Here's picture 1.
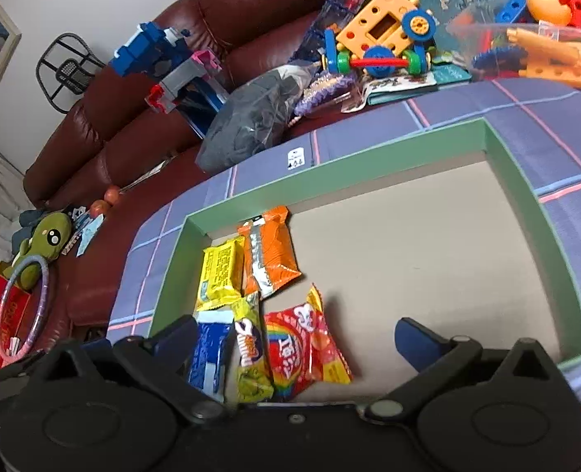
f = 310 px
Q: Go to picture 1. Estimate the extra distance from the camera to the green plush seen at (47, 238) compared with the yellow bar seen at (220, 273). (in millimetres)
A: 665 mm.
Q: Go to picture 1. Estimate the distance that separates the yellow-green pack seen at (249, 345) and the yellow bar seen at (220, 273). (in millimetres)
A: 108 mm.
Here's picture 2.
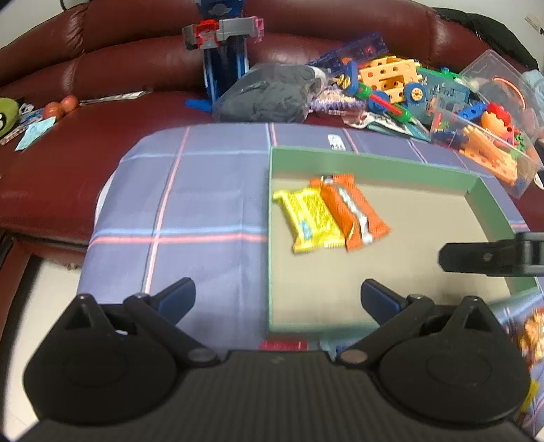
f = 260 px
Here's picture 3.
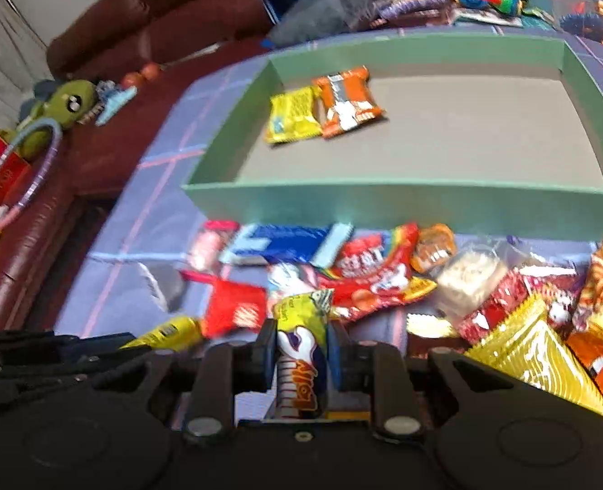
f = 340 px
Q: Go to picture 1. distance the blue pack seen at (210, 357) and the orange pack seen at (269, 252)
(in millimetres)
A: 124 mm.
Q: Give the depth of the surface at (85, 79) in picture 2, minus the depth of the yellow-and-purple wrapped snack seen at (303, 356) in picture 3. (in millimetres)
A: 618 mm.
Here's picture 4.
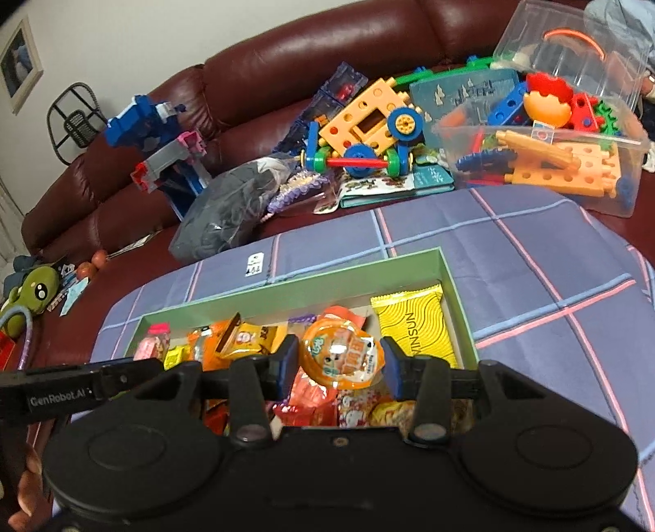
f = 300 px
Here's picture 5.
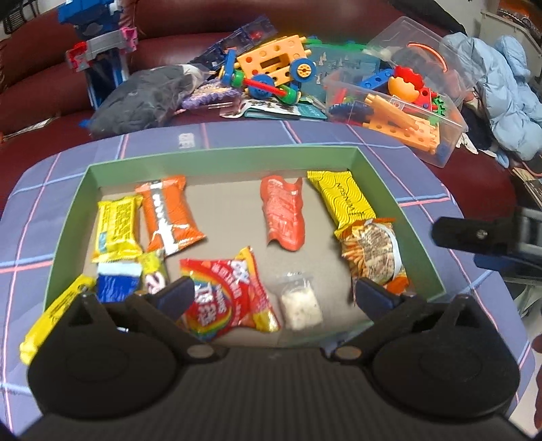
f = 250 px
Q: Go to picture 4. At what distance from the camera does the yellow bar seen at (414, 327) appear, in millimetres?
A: 253 mm.
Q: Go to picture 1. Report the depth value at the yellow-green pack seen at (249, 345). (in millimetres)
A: 258 mm.
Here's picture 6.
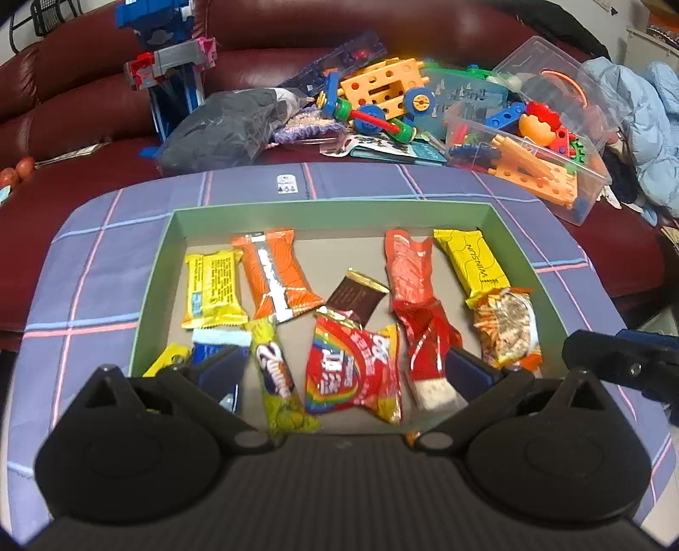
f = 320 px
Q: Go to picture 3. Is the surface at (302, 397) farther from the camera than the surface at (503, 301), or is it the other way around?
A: The surface at (503, 301).
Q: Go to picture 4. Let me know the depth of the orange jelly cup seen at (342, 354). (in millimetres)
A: 134 mm.
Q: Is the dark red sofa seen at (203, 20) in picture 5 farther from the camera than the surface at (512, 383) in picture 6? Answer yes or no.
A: Yes.
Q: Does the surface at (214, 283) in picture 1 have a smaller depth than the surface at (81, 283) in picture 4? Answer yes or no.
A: Yes.
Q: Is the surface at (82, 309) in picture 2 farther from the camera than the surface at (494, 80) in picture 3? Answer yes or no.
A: No.
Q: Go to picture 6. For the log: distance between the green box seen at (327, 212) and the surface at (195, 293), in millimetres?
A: 162 mm.
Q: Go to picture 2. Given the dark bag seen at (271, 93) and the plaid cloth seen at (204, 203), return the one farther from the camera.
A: The dark bag.
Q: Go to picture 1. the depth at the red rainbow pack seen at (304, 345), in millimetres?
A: 226 mm.
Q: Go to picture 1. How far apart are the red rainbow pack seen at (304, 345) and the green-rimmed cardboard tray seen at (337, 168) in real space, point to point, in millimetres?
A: 182 mm.
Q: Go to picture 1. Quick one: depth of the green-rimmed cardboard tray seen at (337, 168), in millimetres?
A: 313 mm.
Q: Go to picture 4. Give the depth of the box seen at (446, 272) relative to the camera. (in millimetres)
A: 249 mm.
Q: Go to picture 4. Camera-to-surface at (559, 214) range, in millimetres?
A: 337 mm.
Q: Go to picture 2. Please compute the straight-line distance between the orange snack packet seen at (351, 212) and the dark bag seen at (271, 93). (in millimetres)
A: 317 mm.
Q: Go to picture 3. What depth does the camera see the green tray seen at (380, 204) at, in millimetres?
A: 229 mm.
